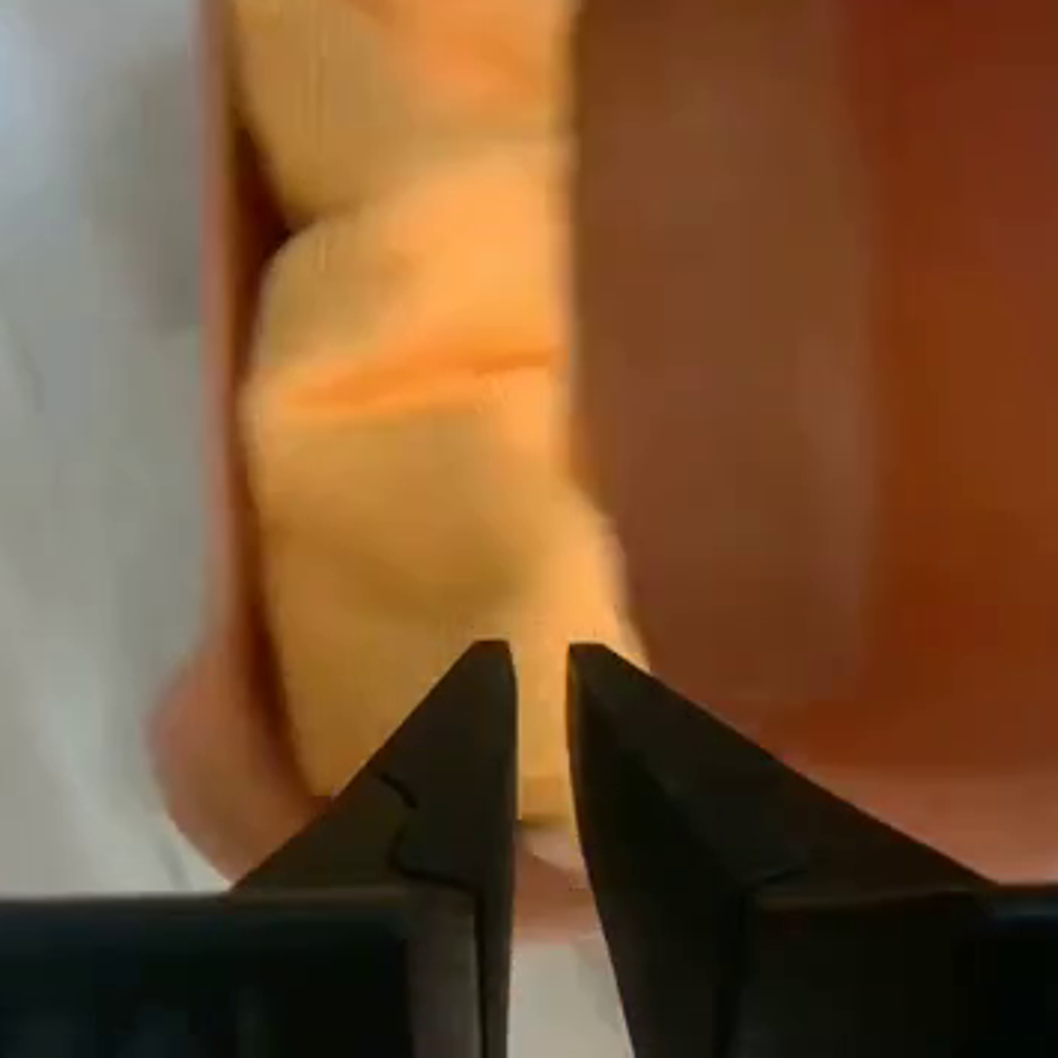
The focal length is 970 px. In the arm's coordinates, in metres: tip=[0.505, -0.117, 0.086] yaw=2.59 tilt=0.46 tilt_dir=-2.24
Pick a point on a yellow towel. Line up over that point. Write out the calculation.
Yellow towel: at (436, 546)
Going straight down, the gripper lands at: (494, 648)
Error right in the picture: about -0.013 m
Error up in the picture: about 0.018 m
Picture right, in the arm's axes = (cos(yaw), sin(yaw)) = (cos(2.59), sin(2.59)) = (-0.852, 0.524)
Picture up, in the arm's axes = (-sin(yaw), cos(yaw)) = (-0.524, -0.852)
Move = error right * picture right + error up * picture up = -0.013 * (-0.852, 0.524) + 0.018 * (-0.524, -0.852) = (0.002, -0.022) m
Goal = tip + move = (0.505, -0.117) + (0.002, -0.022) = (0.507, -0.139) m
Distance to move = sqrt(0.002^2 + (-0.022)^2) = 0.022 m
Lined up already (within 0.02 m)? 0.022 >= 0.02, so no
